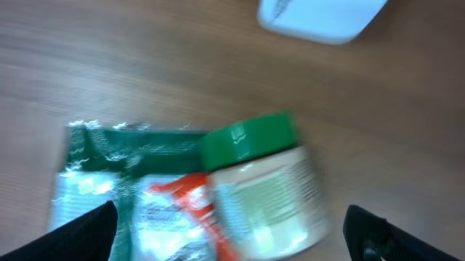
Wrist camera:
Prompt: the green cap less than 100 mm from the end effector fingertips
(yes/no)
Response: yes

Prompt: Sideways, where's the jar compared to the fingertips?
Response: right by 20 mm

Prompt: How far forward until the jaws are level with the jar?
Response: about 42 mm

